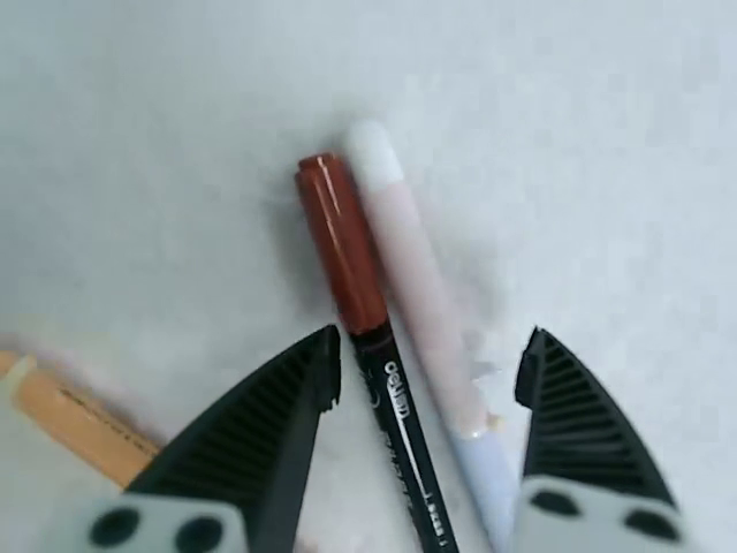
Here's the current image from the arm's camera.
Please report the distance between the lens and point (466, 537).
15.9cm.
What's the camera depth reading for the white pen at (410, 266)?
14.1cm.
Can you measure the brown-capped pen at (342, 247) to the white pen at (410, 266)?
2.0cm.
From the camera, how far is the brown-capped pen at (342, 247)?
13.5cm.
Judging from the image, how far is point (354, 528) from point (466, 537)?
3.5cm.
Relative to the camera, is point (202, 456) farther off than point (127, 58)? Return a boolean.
False
